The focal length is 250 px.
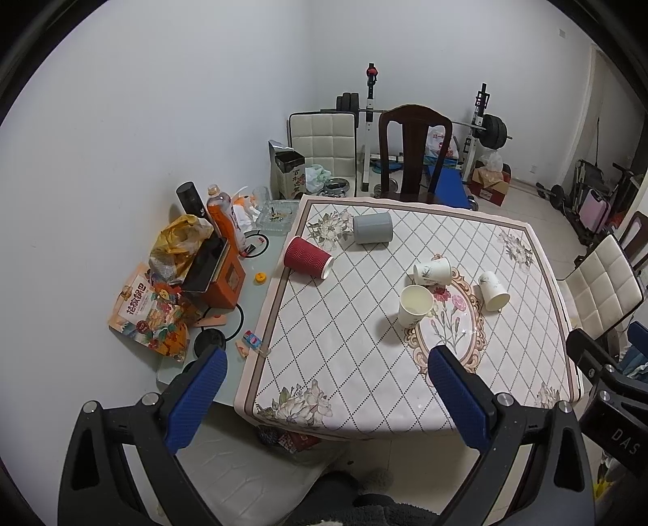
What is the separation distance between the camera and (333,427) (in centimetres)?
42.8

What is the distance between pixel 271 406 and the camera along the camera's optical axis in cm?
45.4

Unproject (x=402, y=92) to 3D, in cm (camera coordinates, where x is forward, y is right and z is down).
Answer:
(176.5, 71.5, -168.5)

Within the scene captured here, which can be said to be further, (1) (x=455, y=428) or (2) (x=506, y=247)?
(2) (x=506, y=247)

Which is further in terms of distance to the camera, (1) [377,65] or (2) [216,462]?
(1) [377,65]

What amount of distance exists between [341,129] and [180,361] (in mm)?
1406

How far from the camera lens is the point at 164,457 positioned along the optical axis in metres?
0.043

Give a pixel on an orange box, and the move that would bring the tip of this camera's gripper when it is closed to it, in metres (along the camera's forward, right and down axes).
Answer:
(223, 283), offset (0.416, -0.238, -0.013)

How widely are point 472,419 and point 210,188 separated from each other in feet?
2.161

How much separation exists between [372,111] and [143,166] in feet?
6.229

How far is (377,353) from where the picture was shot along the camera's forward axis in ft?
1.689

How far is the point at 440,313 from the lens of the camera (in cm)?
55.9

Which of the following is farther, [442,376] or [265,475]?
[265,475]

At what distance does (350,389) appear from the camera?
471mm

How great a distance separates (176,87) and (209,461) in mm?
1006

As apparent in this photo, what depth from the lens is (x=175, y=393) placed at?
0.071 meters

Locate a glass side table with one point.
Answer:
(267,259)

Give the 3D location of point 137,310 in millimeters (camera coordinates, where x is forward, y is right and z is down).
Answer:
(428, -411, 78)

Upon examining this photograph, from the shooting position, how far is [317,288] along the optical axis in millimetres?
628
